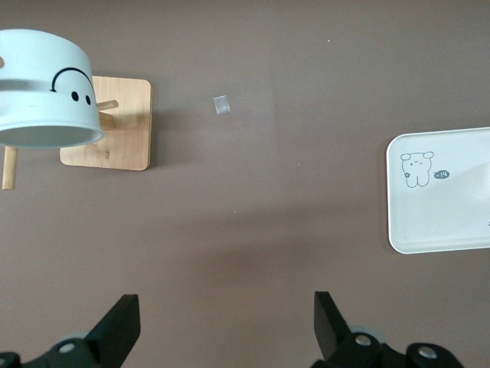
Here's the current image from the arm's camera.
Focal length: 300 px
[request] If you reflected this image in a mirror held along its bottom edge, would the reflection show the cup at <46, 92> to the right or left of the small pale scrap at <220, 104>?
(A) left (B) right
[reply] A
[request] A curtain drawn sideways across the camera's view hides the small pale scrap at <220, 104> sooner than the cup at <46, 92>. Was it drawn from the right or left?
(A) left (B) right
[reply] B
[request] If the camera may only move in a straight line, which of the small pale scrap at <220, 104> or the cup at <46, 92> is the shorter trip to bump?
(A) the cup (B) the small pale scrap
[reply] A
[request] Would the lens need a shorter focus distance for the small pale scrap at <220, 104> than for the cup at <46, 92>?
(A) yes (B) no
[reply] B
